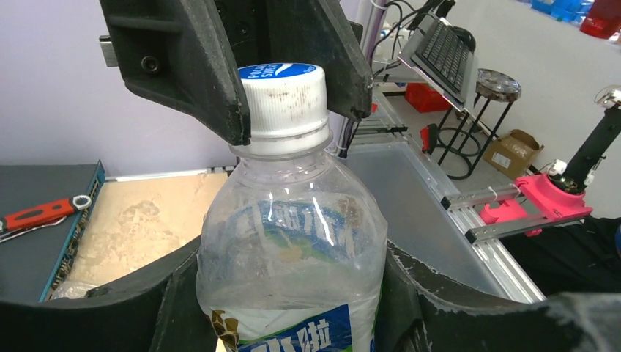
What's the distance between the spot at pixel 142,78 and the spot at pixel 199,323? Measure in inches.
About 3 in.
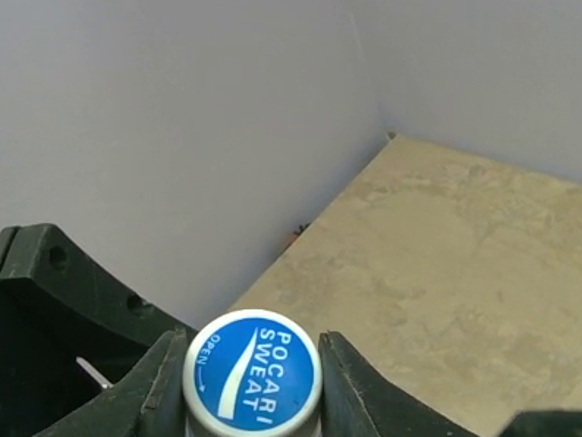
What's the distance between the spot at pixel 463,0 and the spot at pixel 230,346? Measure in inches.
About 27 in.
